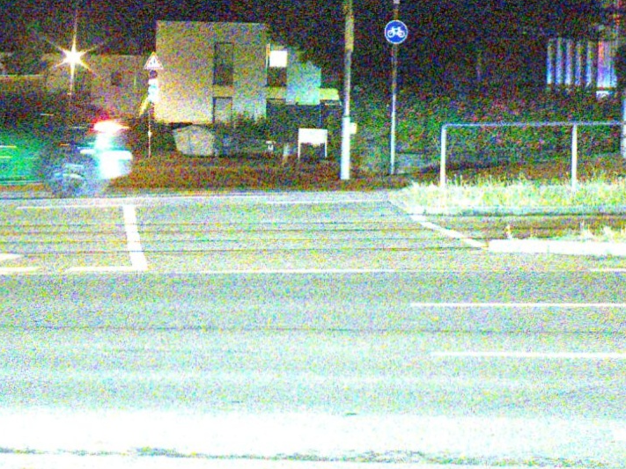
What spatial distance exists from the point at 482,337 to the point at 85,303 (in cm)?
362

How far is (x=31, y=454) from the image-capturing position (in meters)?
12.7

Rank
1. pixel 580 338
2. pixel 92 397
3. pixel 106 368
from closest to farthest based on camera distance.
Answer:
pixel 92 397 < pixel 106 368 < pixel 580 338

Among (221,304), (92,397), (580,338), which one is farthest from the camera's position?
(221,304)

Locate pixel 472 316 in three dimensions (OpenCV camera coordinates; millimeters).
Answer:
(1034, 529, 19600)

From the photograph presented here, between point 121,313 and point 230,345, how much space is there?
2.51 m

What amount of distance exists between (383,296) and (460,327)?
7.69ft

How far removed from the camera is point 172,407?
1462 cm

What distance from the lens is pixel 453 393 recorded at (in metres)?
15.2

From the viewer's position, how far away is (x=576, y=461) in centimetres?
1293

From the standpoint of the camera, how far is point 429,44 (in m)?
60.4

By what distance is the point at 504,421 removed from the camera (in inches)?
563

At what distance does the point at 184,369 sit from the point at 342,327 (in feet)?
8.61

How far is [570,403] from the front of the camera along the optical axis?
14.7 meters

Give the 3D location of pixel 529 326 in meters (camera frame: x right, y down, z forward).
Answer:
(1.35, 0.57, 18.88)

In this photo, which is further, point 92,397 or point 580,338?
point 580,338

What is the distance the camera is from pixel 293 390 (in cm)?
1546

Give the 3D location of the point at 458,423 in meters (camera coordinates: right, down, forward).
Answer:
(0.67, 0.87, 14.04)

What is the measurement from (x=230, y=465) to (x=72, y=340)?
5534 mm

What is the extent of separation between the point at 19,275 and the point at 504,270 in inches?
149

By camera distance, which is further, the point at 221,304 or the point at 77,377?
the point at 221,304

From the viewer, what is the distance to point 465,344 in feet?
58.6
